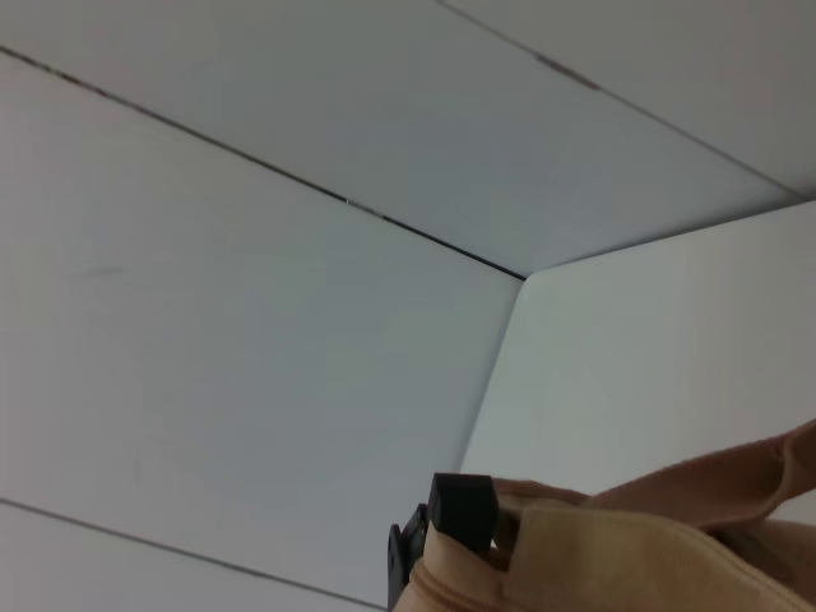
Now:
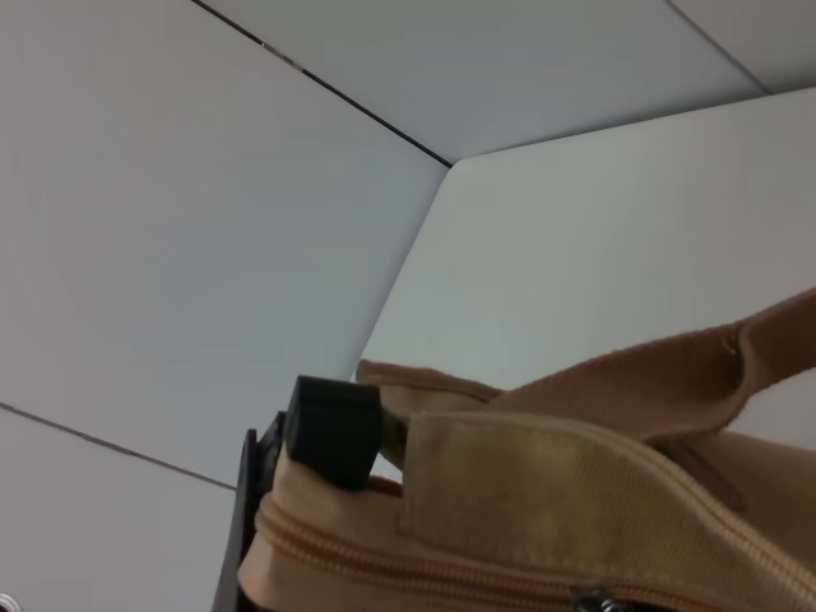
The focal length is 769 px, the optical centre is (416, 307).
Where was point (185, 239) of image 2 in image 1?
[296, 375]
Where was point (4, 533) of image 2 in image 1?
out of view
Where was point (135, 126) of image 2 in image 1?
[247, 284]
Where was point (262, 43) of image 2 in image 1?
[346, 201]
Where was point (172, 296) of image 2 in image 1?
[289, 427]
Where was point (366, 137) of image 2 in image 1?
[445, 263]
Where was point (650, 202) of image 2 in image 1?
[711, 305]
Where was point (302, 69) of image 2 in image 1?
[383, 216]
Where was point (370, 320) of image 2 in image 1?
[466, 429]
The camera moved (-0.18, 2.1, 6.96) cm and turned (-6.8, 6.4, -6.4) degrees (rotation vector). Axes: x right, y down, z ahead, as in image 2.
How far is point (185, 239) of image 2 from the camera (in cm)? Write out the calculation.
Match in image 1: (296, 375)
Lens distortion: small
With the camera's turn undone = (296, 375) rotated by (6.8, -6.4, 6.4) degrees = (205, 265)
Disparity in y = 265 − 239 = 26 px
Pixels from centre = 265 − 307 = -42 px
Depth = (focal length × move down − pixels from centre × move ahead) / disparity = (769 × 2.1 − (-42) × 6.96) / 26 = (1614.9 − (-292.32)) / 26 = 1907.22 / 26 = 73.4 cm
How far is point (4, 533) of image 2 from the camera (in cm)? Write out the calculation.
Match in image 1: out of view, so can't triangulate
Depth ≈ 68.4 cm
